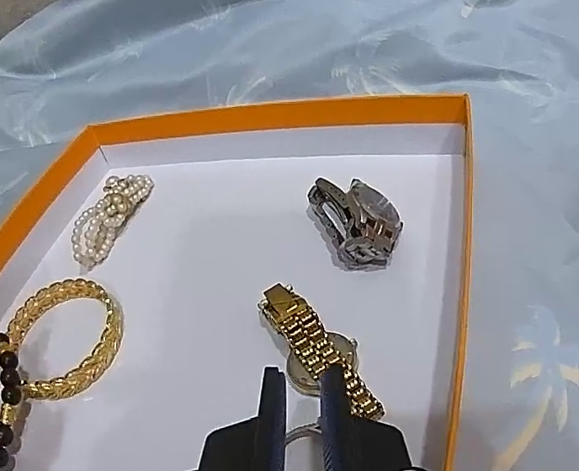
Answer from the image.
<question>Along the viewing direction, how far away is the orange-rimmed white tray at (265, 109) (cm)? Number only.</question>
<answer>24.4</answer>
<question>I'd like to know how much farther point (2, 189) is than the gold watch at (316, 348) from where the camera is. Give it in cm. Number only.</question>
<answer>16.2</answer>
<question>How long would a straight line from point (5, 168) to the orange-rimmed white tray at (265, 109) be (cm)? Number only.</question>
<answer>22.4</answer>
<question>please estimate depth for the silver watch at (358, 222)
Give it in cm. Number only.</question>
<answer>19.3</answer>
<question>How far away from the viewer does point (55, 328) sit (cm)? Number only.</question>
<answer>20.9</answer>
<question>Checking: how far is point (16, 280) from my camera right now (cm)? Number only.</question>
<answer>23.0</answer>
